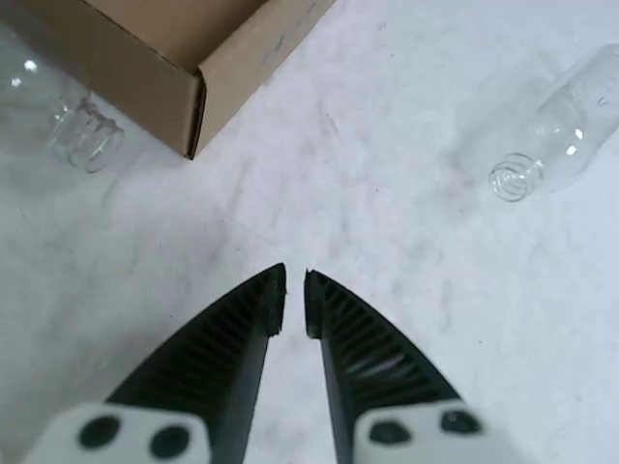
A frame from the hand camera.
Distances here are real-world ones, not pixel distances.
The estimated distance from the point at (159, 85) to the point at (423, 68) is 15.0 cm.
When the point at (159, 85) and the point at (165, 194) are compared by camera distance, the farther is the point at (165, 194).
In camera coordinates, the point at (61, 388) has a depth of 13.7 cm.
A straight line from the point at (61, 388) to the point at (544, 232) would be 22.2 cm long.
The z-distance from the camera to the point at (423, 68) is 23.4 cm.
